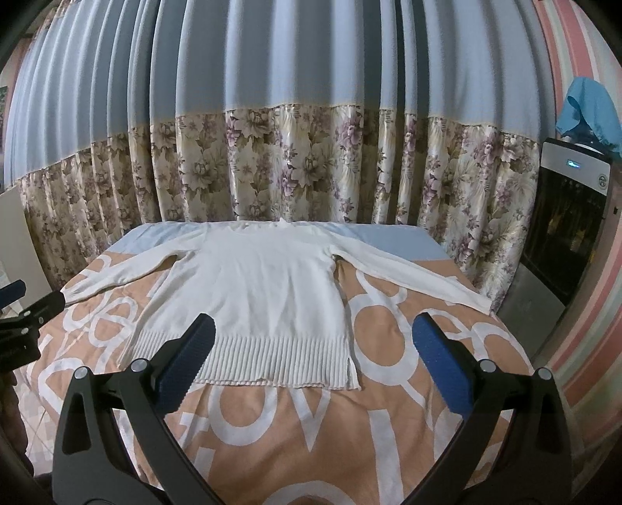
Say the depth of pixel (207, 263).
53.1 cm.
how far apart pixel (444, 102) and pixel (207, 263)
92.5 cm.
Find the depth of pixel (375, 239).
66.7 cm.
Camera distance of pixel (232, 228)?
70.9 cm.
